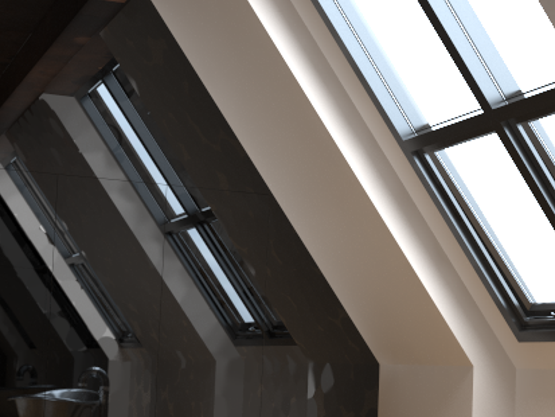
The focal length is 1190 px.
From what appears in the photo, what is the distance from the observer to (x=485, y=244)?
6.24 m

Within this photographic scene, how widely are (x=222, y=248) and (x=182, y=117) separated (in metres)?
0.82

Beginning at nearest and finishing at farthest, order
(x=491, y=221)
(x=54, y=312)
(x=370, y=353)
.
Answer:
1. (x=491, y=221)
2. (x=54, y=312)
3. (x=370, y=353)

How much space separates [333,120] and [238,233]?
47.6 inches

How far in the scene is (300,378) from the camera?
23.9ft

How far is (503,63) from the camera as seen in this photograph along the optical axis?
17.4ft

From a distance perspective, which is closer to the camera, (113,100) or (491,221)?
(491,221)

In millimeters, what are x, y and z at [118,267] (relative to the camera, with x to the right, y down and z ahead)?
(-929, 342, 6926)

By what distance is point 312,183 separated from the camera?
6824 mm

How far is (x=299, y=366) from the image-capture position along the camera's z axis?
7287mm

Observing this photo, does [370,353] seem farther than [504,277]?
Yes

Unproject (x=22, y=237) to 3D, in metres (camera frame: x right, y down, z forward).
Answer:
(-1.46, 0.16, 6.73)

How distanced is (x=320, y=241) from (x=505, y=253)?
1343 mm

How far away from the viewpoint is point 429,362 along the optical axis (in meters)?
6.91

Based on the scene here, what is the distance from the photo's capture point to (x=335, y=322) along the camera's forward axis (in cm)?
741

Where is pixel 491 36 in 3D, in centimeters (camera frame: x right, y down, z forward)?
(91, -73, 527)

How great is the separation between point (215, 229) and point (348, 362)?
1.19 metres

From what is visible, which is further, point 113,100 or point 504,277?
point 113,100

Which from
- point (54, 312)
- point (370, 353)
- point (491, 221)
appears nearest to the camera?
point (491, 221)

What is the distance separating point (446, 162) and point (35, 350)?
252 centimetres

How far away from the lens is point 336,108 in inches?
250

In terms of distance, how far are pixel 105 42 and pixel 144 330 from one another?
5.63ft

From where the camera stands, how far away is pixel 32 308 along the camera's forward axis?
670 centimetres
